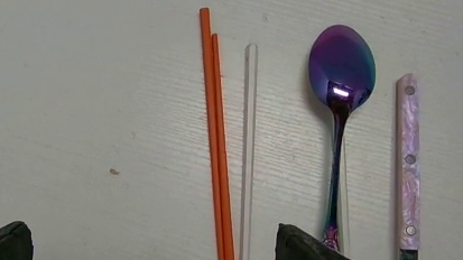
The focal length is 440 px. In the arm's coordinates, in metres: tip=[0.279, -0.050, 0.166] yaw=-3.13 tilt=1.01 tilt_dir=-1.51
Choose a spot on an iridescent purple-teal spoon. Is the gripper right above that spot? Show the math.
Iridescent purple-teal spoon: at (341, 62)
Going straight down, the gripper lands at: (178, 234)
Error right in the picture ≈ 0.106 m
Error up in the picture ≈ 0.110 m
Picture right, in the arm's axes = (cos(yaw), sin(yaw)) = (cos(-3.13), sin(-3.13)) = (-1.000, -0.012)
Picture up, in the arm's axes = (-sin(yaw), cos(yaw)) = (0.012, -1.000)
Move = error right × picture right + error up × picture up = 0.106 × (-1.000, -0.012) + 0.110 × (0.012, -1.000) = (-0.105, -0.111) m
New position = tip + move = (0.279, -0.050) + (-0.105, -0.111) = (0.174, -0.161) m
Length of the move = √((-0.105)² + (-0.111)²) = 0.153 m
Lined up (within 0.02 m)? 0.153 ≥ 0.02, so no
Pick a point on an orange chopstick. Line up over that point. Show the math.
Orange chopstick: at (229, 254)
Going straight down, the gripper lands at: (178, 234)
Error right in the picture ≈ 0.034 m
Error up in the picture ≈ -0.013 m
Picture right, in the arm's axes = (cos(yaw), sin(yaw)) = (cos(-3.13), sin(-3.13)) = (-1.000, -0.012)
Picture up, in the arm's axes = (-sin(yaw), cos(yaw)) = (0.012, -1.000)
Move = error right × picture right + error up × picture up = 0.034 × (-1.000, -0.012) + (-0.013) × (0.012, -1.000) = (-0.034, 0.013) m
New position = tip + move = (0.279, -0.050) + (-0.034, 0.013) = (0.245, -0.037) m
Length of the move = √((-0.034)² + 0.013²) = 0.036 m
Lined up already (within 0.02 m)? 0.036 ≥ 0.02, so no
